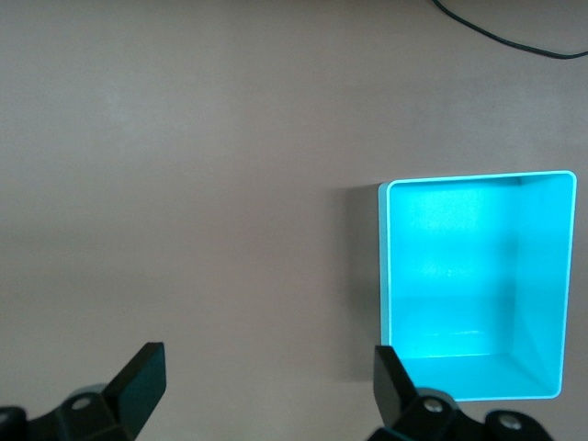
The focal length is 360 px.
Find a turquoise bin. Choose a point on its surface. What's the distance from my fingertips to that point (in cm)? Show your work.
Where the fingertips would meet: pixel (272, 351), depth ~ 16.4 cm
Turquoise bin: pixel (476, 247), depth ~ 56.1 cm
Forward = object depth - fingertip depth = 56.1 - 16.4 = 39.7 cm
Right of the fingertips ~ 29.7 cm
Down from the fingertips ~ -1.9 cm
Distance = sqrt(forward**2 + right**2 + down**2) = sqrt(39.7**2 + 29.7**2 + (-1.9)**2) = 49.6 cm
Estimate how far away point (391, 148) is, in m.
0.54
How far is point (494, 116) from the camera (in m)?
0.53
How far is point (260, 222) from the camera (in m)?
0.56
